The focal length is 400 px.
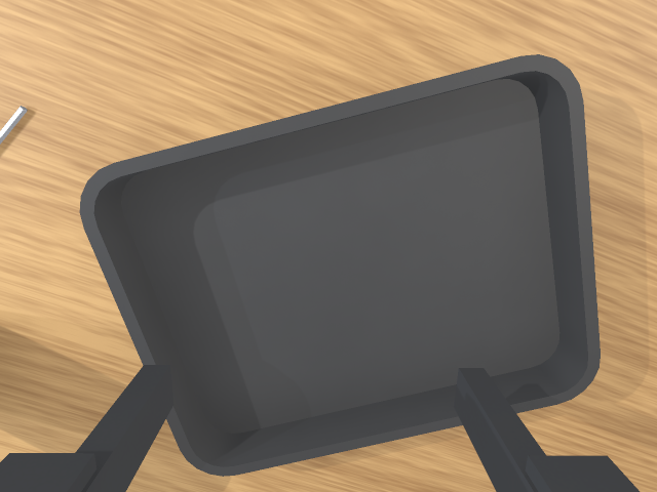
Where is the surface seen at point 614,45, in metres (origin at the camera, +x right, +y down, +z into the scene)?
(0.161, -0.113, 0.225)

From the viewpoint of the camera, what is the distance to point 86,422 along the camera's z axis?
0.286 m

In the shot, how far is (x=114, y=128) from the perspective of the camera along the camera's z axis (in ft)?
0.759

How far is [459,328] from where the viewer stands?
268 millimetres

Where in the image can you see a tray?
[359, 264]

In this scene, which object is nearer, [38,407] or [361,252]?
[361,252]

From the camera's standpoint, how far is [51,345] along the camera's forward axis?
0.882 feet

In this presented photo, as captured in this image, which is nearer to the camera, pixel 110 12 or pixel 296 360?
pixel 110 12

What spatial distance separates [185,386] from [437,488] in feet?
0.680

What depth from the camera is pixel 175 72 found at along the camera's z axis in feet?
0.735

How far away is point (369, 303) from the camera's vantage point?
0.859 feet

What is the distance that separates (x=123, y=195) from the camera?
9.41 inches

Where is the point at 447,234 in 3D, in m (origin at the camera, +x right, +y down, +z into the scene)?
(0.074, -0.007, 0.250)

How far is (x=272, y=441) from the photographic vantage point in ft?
0.891

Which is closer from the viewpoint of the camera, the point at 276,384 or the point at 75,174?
the point at 75,174

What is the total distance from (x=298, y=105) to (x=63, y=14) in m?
0.133

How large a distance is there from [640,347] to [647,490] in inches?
5.13

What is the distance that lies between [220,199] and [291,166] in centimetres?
4.7
